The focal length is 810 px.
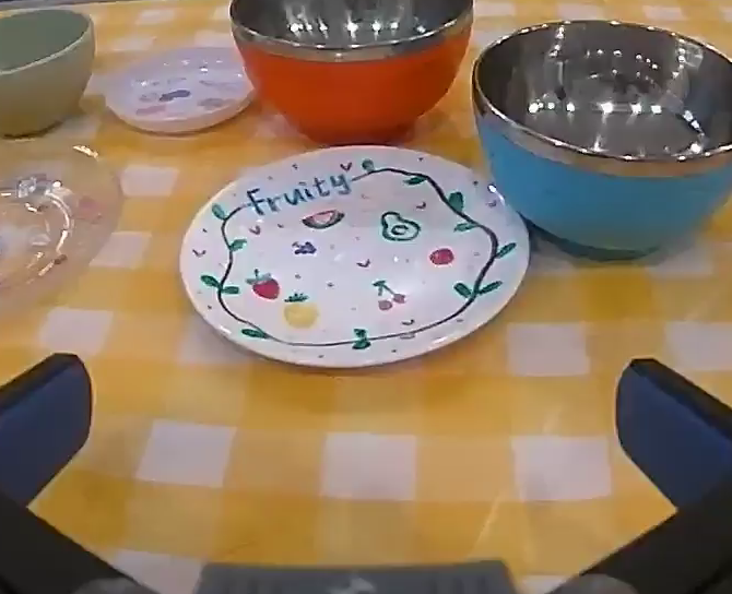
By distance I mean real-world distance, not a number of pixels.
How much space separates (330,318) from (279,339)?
22 millimetres

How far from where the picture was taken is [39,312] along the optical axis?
32.6 centimetres

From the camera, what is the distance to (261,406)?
287 millimetres

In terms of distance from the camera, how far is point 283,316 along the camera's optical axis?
313 millimetres

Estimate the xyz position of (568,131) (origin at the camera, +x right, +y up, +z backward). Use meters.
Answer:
(0.090, 0.072, -0.352)

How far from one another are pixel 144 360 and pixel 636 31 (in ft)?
0.851

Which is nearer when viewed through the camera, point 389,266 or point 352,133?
point 389,266

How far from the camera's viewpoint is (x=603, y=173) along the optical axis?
279 mm

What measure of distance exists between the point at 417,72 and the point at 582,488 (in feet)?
0.674

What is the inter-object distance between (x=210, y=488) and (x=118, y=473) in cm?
3.3

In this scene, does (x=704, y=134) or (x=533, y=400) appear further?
(x=704, y=134)

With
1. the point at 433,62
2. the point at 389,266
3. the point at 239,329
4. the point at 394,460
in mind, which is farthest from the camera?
the point at 433,62

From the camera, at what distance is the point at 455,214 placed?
1.167ft

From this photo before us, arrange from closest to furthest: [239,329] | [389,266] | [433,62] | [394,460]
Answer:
[394,460] → [239,329] → [389,266] → [433,62]

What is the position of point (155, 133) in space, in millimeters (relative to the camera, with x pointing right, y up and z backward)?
(-116, 88, -432)

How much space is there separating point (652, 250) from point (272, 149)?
0.645 ft

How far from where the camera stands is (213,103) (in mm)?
449

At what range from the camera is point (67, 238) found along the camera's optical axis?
36.2 cm

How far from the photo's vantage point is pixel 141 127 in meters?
0.428

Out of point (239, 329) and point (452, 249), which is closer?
point (239, 329)

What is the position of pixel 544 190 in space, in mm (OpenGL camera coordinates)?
(67, 39, -303)

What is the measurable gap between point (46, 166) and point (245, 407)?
0.205 m

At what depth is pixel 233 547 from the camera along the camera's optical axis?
243mm
